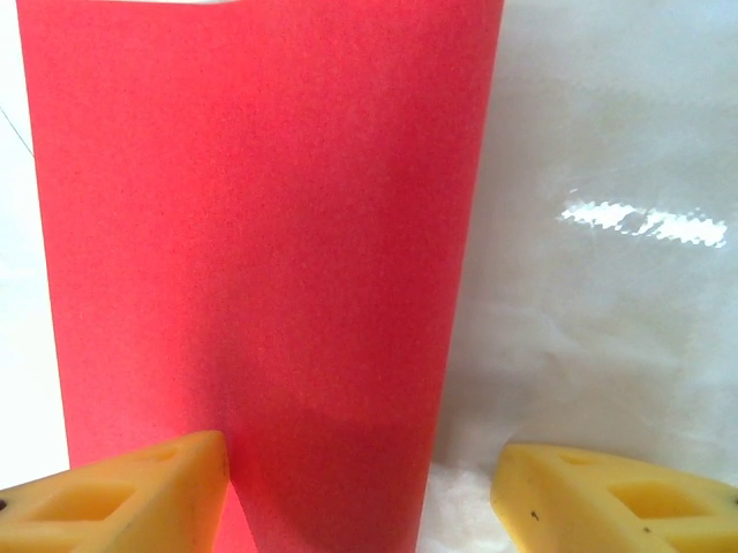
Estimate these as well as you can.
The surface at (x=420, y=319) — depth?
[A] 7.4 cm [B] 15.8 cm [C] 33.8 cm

[A]

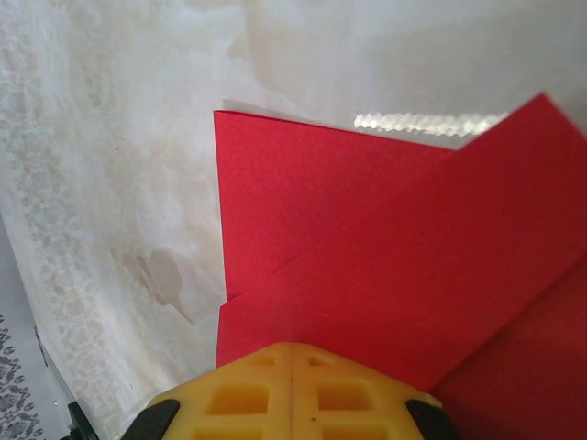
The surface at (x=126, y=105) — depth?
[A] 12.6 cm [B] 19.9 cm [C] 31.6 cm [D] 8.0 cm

[A]

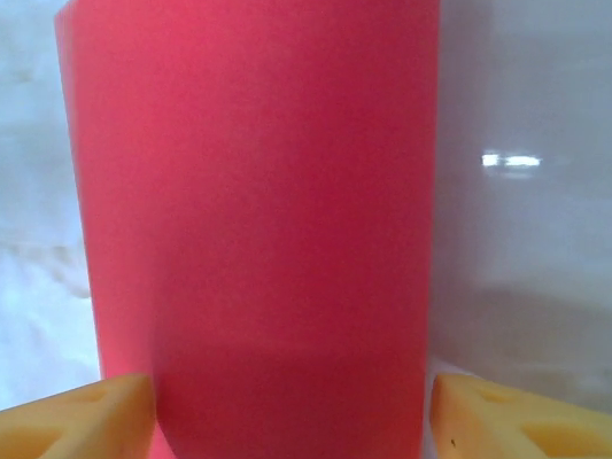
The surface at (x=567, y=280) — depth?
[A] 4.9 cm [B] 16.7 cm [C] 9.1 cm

[C]

